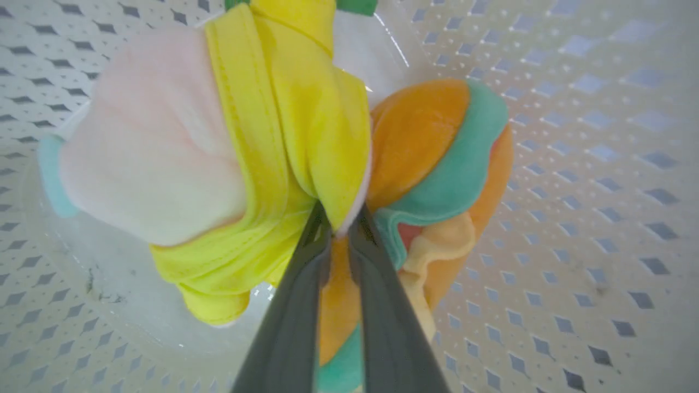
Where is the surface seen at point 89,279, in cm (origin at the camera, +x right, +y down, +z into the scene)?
(-17.0, 5.9, 16.9)

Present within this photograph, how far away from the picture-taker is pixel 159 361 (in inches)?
6.74

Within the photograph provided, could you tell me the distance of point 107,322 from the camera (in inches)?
6.52

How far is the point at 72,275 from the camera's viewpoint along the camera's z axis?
0.162m

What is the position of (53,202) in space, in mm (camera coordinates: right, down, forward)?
(-183, 8, 158)

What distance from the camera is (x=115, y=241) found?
0.178m

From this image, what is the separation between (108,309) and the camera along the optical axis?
0.558ft

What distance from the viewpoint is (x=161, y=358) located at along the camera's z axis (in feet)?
0.569

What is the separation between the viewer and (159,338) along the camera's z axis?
0.181 m

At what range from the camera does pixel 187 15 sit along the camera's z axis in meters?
0.136
